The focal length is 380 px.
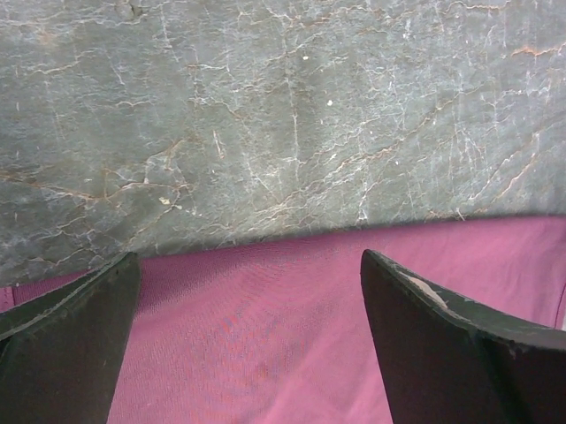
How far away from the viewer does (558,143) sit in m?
0.34

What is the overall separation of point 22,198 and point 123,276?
0.154 ft

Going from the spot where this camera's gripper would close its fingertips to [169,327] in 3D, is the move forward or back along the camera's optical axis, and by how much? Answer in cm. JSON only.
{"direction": "forward", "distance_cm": 2.1}

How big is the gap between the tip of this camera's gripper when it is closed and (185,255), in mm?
35

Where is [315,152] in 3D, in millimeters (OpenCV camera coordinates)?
(16, -30, 197)

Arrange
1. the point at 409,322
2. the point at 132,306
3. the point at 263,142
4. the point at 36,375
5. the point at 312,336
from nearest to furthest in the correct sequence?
the point at 36,375 → the point at 409,322 → the point at 132,306 → the point at 263,142 → the point at 312,336

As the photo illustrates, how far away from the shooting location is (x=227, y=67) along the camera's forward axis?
162 mm

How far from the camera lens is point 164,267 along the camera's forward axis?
162 millimetres

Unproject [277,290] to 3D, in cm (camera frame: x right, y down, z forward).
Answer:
(-0.4, 4.1, 20.1)

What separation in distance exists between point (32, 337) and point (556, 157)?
0.40m

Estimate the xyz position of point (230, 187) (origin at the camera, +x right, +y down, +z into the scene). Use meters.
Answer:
(-0.024, -0.011, 0.174)

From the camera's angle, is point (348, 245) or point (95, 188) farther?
point (348, 245)

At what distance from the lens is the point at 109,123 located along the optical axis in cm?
13.9

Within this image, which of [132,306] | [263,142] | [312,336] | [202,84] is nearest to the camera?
[132,306]

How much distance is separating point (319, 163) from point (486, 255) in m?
0.19

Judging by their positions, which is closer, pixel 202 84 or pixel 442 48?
pixel 202 84

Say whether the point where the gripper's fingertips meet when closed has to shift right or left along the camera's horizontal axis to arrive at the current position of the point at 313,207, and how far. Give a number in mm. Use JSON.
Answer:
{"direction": "right", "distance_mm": 29}

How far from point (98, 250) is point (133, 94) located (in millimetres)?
62

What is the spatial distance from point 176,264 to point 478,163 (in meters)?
0.23

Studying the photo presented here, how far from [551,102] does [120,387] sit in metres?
0.37

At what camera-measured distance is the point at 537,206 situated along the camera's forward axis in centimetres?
34.4

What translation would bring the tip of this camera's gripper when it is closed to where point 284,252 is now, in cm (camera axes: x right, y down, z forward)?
(1.4, 0.2, 5.0)

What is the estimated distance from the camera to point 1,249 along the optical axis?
0.13m

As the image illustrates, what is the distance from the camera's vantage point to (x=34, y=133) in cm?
12.6

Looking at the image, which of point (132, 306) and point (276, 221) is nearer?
point (132, 306)

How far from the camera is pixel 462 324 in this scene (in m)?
0.08

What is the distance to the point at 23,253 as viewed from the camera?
5.15 inches
